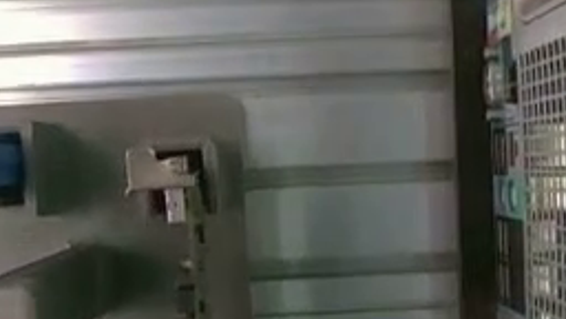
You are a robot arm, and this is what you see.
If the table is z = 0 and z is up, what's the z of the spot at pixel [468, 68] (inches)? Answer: 0.7
